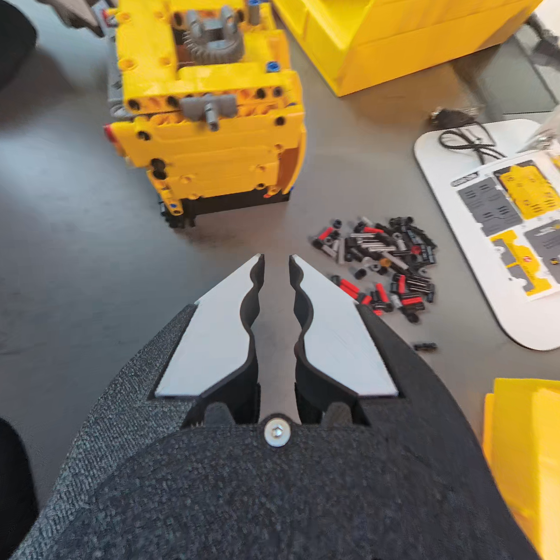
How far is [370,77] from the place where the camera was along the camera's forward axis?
0.249 meters

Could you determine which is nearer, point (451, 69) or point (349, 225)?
point (349, 225)

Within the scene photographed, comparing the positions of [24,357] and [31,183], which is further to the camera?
[31,183]

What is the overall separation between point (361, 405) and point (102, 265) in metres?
0.204

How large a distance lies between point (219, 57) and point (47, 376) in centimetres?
21.7

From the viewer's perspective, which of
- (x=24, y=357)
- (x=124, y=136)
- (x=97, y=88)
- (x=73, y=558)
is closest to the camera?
(x=73, y=558)

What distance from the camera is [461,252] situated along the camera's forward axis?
0.212 metres

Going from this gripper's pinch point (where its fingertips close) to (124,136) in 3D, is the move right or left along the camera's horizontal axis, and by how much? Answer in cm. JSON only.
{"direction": "left", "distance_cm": 7.1}

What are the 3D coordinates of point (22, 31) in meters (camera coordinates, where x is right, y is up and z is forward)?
(-0.245, 0.237, 0.224)

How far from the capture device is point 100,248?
0.185 metres

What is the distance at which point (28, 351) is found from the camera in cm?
16.0

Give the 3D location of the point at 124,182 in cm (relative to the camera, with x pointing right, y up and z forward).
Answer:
(-13.5, 8.5, 20.5)

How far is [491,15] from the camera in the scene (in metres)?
0.247

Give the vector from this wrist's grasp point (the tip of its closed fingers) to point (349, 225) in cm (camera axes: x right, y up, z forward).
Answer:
(6.2, 3.4, 5.8)

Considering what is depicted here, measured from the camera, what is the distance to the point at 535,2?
261 millimetres

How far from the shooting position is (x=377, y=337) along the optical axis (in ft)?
0.262

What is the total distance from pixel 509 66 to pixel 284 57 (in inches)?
13.91

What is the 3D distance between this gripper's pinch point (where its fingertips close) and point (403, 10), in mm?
232

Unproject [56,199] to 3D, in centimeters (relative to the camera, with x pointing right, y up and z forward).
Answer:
(-18.5, 6.7, 19.4)

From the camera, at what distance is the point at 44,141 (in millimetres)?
210

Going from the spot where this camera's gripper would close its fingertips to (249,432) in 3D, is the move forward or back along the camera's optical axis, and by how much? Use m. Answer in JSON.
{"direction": "back", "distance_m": 0.101}

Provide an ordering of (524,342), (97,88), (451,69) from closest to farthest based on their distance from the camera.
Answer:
(524,342), (97,88), (451,69)

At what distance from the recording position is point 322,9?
0.698ft

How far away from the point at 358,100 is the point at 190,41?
8.34 inches

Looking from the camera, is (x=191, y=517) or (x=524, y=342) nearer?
(x=191, y=517)

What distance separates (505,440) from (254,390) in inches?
5.96

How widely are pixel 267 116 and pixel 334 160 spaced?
13.7 cm
